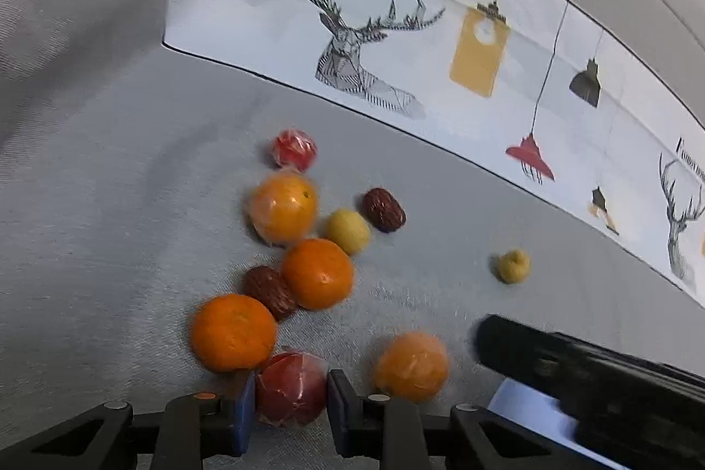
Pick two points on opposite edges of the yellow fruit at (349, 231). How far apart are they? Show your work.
True span: about 3.0 cm
Edges: (328, 216), (368, 244)
Span in the image = sqrt((368 - 328)^2 + (244 - 216)^2) = 49 px
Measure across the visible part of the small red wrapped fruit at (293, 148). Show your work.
True span: about 3.1 cm
Edges: (271, 145), (317, 153)
Span in the image = sqrt((317 - 271)^2 + (153 - 145)^2) = 47 px
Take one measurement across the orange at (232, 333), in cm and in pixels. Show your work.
True span: about 3.9 cm
Edges: (188, 333), (277, 333)
Span in the image = 277 - 188 = 89 px
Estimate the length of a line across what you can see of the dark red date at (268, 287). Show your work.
True span: about 3.2 cm
Edges: (246, 271), (297, 310)
Span in the image = sqrt((297 - 246)^2 + (310 - 271)^2) = 64 px
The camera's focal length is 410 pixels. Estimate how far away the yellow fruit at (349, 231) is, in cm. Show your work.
Distance from the camera = focal length * true span / span in the image = 410 * 3.0 / 49 = 25.1 cm
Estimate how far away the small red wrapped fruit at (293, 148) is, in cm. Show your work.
Distance from the camera = focal length * true span / span in the image = 410 * 3.1 / 47 = 27.0 cm
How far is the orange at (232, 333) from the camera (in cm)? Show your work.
Distance from the camera = focal length * true span / span in the image = 410 * 3.9 / 89 = 18.0 cm
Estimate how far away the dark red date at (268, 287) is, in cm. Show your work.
Distance from the camera = focal length * true span / span in the image = 410 * 3.2 / 64 = 20.5 cm
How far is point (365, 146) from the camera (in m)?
0.328
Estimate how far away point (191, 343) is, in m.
0.174
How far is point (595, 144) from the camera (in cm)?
42.5
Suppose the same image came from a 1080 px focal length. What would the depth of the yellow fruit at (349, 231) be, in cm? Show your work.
Distance from the camera = focal length * true span / span in the image = 1080 * 3.0 / 49 = 66.1 cm
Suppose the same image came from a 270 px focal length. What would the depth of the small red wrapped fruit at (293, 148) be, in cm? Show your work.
Distance from the camera = focal length * true span / span in the image = 270 * 3.1 / 47 = 17.8 cm
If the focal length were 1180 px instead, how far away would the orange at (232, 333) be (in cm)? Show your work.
Distance from the camera = focal length * true span / span in the image = 1180 * 3.9 / 89 = 51.7 cm
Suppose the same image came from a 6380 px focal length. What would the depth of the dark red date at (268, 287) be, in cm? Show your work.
Distance from the camera = focal length * true span / span in the image = 6380 * 3.2 / 64 = 319.0 cm
